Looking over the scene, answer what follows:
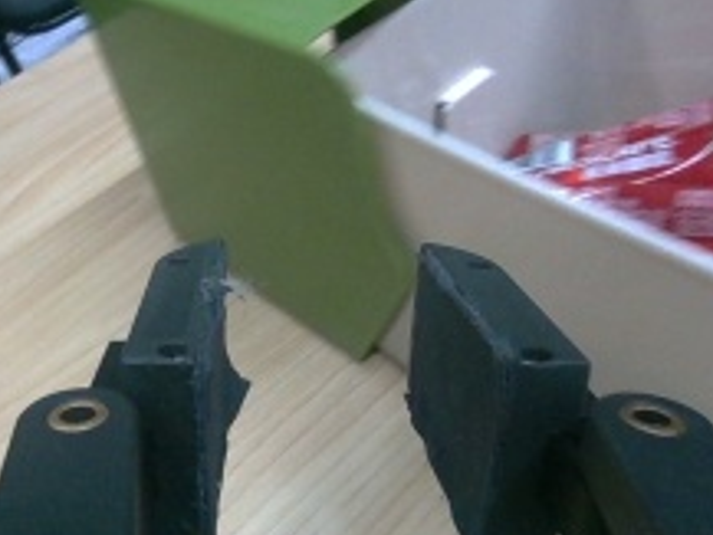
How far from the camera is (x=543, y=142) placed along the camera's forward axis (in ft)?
0.918

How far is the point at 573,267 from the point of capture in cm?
15.6

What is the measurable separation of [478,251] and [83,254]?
0.220 meters

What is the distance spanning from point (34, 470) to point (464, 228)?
13.1 centimetres

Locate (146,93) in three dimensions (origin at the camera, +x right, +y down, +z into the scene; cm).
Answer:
(-7.6, -6.3, 25.2)

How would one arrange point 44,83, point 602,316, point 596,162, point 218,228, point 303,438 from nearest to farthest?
point 602,316 → point 596,162 → point 303,438 → point 218,228 → point 44,83

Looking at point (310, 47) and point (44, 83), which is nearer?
point (310, 47)

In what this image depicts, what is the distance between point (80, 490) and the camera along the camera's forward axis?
57mm

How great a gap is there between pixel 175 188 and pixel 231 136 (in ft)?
0.234

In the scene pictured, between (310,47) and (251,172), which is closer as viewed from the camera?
(310,47)

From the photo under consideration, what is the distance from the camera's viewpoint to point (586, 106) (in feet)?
0.963

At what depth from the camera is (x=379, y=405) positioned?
25.5 cm

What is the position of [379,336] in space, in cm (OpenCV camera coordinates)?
(0.7, 2.4, 24.8)

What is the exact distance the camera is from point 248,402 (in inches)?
10.31

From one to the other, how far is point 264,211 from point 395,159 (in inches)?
2.97

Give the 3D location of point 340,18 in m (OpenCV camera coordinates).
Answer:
(-0.005, -0.063, 0.183)

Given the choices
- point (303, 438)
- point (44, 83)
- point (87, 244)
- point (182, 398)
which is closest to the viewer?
point (182, 398)

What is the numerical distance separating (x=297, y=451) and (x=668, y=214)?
0.445 feet

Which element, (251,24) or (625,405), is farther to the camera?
(251,24)

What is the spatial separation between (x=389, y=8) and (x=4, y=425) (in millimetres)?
209

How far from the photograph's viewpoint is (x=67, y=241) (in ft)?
1.102

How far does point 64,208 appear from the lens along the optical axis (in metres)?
0.354

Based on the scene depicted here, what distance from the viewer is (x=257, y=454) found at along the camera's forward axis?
24.6cm
